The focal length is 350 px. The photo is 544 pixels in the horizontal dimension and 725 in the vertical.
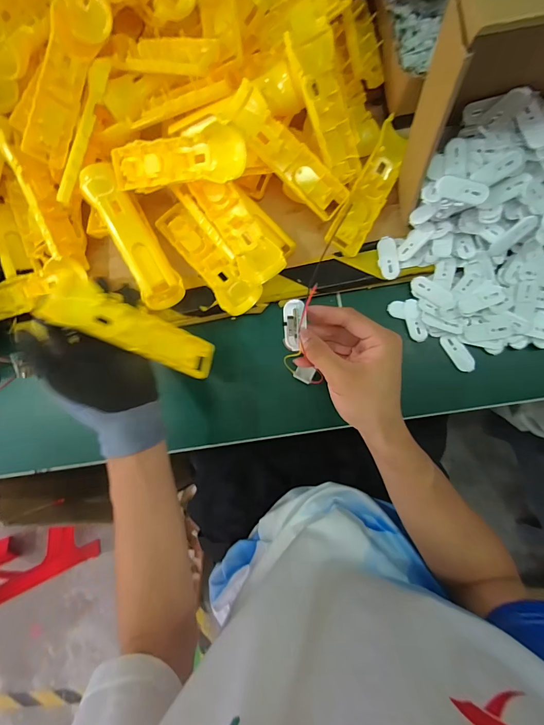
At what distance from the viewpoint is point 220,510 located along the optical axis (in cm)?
54.1

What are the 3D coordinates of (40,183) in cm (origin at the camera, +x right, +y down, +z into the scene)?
(-28.4, -22.0, 41.5)

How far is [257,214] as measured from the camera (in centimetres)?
39.9

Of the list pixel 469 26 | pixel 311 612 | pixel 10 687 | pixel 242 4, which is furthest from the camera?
pixel 10 687

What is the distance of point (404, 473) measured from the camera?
32.7 centimetres

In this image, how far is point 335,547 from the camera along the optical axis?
1.370 ft

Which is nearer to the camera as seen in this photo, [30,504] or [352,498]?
[352,498]

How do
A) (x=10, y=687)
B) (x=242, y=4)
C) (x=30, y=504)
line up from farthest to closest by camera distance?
(x=10, y=687)
(x=30, y=504)
(x=242, y=4)

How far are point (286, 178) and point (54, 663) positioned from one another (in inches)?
63.84

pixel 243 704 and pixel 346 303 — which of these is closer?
pixel 243 704

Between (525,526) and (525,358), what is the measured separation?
0.934 m

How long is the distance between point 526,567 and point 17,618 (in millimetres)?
1625

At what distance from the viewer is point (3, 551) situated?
3.913 feet

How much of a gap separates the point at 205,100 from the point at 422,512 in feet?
1.634

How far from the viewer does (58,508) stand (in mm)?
753

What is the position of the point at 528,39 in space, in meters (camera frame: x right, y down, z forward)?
(0.222, -0.280, 0.301)

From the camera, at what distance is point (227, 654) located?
27.3cm

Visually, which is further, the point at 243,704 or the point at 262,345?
the point at 262,345

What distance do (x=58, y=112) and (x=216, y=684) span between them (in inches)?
22.13

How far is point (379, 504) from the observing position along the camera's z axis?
45.9cm

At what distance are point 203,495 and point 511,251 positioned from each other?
0.541m

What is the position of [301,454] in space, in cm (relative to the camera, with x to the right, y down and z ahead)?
(4.5, 14.3, 54.5)

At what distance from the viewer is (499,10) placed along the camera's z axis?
214 mm
